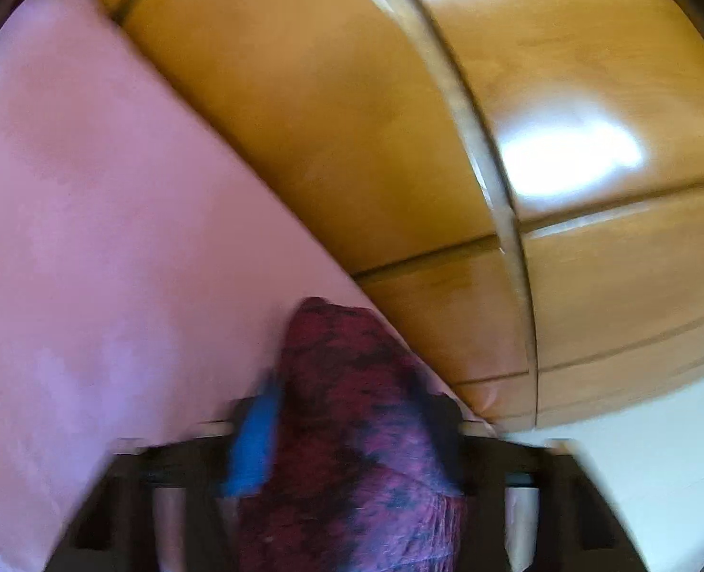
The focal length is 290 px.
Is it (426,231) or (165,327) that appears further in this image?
(426,231)

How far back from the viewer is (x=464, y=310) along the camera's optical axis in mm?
392

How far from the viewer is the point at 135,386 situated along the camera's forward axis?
0.09m

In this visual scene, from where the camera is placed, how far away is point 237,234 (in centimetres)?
16.5

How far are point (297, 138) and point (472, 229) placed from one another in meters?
0.19

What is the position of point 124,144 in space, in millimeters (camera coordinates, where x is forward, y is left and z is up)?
(105, 117, 76)

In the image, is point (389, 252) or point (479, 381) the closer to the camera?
point (389, 252)

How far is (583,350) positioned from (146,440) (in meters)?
0.65

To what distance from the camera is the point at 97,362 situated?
7.9 centimetres

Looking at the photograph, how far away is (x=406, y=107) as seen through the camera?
199 millimetres

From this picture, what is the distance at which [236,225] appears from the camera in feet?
0.55

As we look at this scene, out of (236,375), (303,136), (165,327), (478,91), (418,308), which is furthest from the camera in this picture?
(418,308)

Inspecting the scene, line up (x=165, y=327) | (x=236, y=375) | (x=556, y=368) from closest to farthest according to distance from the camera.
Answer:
(x=165, y=327) < (x=236, y=375) < (x=556, y=368)

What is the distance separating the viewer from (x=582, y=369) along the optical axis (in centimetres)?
50.3

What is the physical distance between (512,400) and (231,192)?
833 millimetres

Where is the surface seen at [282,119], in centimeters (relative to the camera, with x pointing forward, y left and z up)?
(21.6, 5.8, 14.2)

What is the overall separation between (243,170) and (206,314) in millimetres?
110

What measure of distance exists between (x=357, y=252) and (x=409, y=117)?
16.6 centimetres

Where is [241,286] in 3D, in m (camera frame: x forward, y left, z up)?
(0.158, 0.062, 0.000)

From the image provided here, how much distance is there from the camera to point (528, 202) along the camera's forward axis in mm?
242

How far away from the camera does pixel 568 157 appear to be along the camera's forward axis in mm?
191

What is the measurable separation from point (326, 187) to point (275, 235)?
9.8 cm

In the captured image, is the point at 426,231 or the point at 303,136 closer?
the point at 303,136
